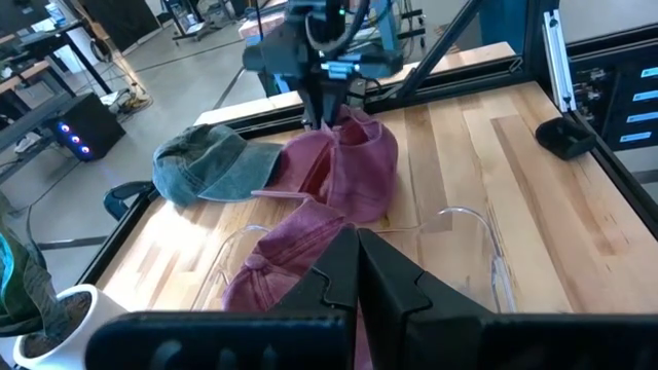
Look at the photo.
Input: So which is further, point (109, 247) or point (29, 299)?
Output: point (109, 247)
Input: Give the depth of point (281, 205) relative to the camera. Report lengths in metres.
Output: 0.538 m
Input: How far away from the viewer does point (573, 180) sit? Report lengths in metres.
Output: 0.406 m
